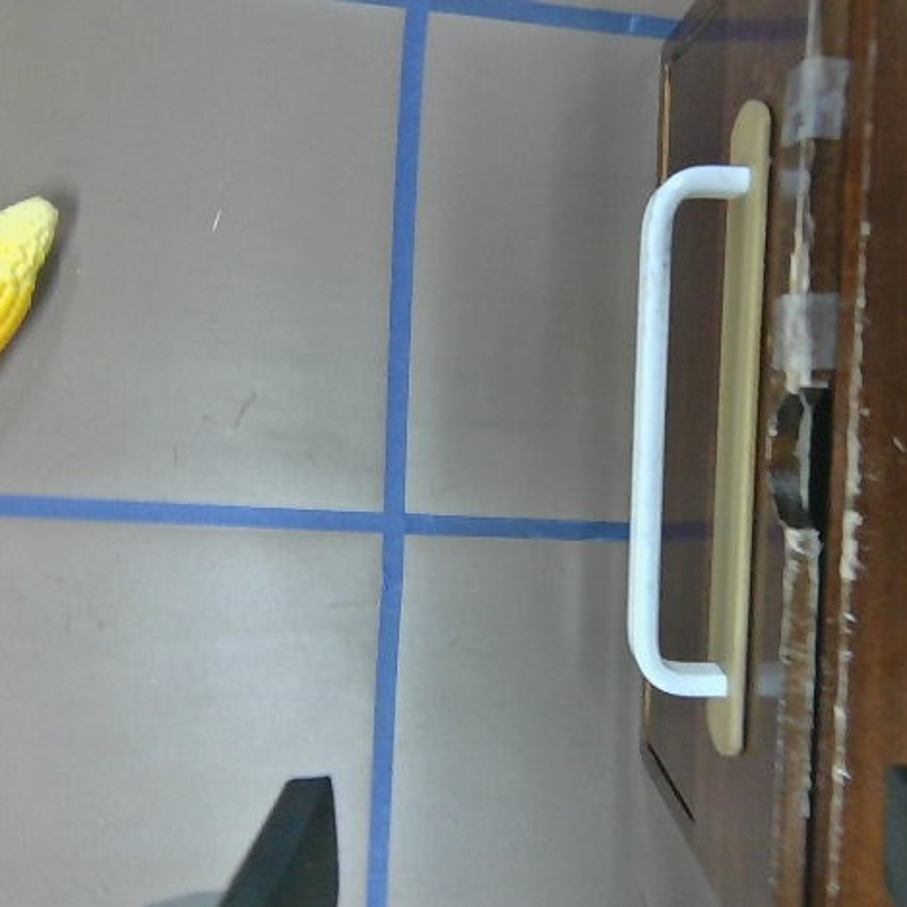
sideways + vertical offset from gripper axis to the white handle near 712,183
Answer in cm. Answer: Right: 4 cm, up: 13 cm
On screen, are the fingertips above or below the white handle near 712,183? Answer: Below
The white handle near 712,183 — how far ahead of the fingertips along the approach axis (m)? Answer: 0.13 m
